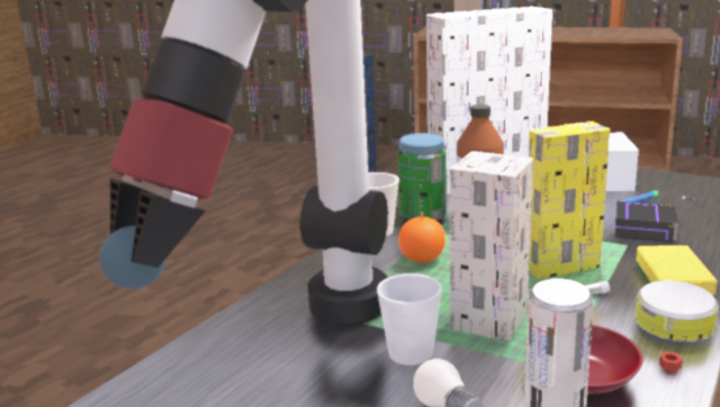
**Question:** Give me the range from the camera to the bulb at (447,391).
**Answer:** 650 mm

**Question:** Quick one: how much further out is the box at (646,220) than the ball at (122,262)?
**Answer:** 535 mm

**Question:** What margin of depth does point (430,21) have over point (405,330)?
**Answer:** 428 mm

